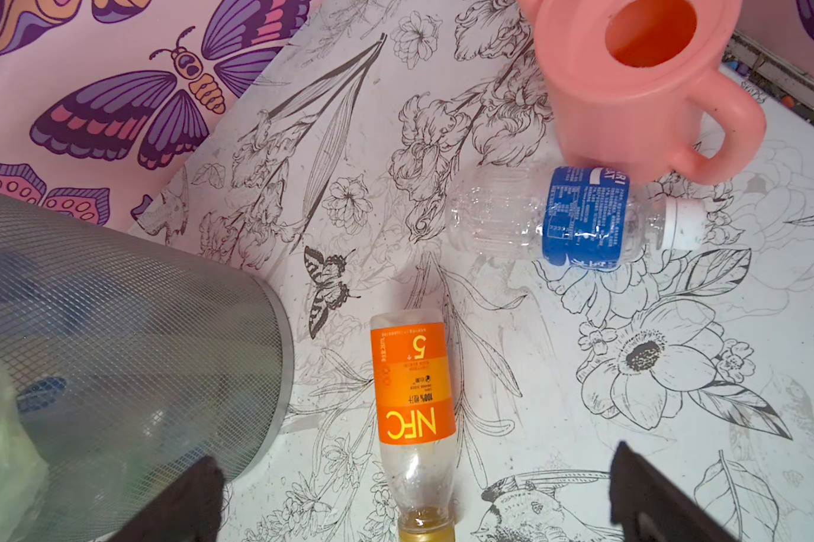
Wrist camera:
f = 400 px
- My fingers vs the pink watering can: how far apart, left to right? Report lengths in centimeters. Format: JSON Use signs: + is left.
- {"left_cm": -11.4}
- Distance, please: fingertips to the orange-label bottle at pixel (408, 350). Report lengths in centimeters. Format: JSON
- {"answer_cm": 19.3}
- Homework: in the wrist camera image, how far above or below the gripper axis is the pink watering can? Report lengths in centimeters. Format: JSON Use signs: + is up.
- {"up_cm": 9.7}
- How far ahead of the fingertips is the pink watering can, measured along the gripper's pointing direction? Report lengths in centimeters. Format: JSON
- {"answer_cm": 18.0}
